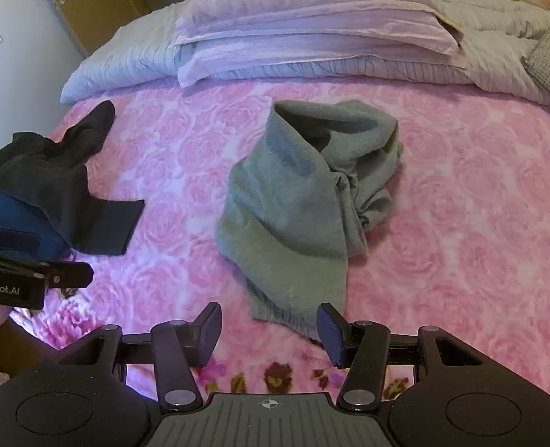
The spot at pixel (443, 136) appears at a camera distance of 581 millimeters.
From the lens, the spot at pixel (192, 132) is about 728 millimeters away.
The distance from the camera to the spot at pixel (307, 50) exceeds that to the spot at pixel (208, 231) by 120 millimeters.
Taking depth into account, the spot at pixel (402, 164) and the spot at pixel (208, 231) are 399 millimeters apart.
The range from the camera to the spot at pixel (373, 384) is 61 millimeters.
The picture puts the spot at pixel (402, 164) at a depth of 561 millimeters.
